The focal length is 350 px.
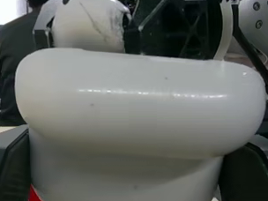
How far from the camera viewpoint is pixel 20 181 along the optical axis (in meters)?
0.08

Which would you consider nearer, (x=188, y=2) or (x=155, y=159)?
(x=155, y=159)

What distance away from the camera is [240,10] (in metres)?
0.23

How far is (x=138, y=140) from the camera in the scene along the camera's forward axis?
74mm

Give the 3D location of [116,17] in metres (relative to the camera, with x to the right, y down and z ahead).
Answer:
(-0.005, -0.021, 0.088)

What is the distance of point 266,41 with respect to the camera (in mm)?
235

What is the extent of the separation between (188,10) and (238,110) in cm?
6.3

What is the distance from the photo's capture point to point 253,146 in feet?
0.27

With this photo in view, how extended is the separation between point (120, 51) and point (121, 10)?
0.01m

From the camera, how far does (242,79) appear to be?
0.255 feet

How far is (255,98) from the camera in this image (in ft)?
0.25

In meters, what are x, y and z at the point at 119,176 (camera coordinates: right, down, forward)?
(-0.004, 0.019, 0.086)

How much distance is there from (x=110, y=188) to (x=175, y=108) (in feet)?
0.09

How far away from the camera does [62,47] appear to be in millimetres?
80

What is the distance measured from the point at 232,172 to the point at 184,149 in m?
0.02

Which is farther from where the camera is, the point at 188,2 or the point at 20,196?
the point at 188,2
